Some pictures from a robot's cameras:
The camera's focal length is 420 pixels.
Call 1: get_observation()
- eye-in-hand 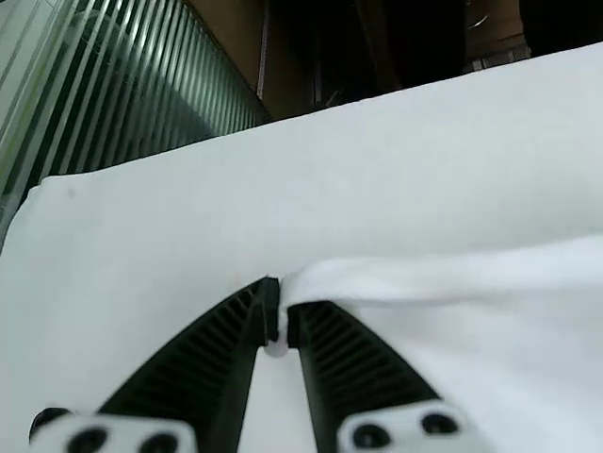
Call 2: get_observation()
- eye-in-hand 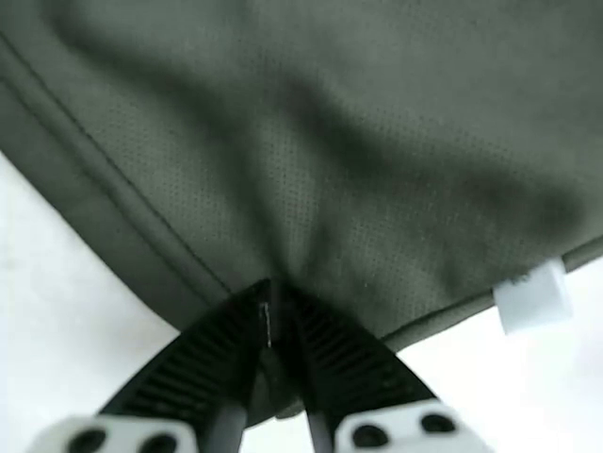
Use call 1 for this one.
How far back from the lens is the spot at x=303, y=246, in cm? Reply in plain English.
It's roughly 34.7 cm from the lens.
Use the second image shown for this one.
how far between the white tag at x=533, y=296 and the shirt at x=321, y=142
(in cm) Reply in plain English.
About 7.2 cm apart.
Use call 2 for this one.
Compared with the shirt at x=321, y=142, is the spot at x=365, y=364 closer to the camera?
yes
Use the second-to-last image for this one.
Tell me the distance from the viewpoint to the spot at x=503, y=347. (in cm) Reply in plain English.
24.0 cm.
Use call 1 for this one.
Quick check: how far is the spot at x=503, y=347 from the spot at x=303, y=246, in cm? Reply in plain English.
About 16.3 cm, straight-line.
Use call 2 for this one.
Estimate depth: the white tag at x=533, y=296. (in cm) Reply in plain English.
I'd estimate 11.7 cm.
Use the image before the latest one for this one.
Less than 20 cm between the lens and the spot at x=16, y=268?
no
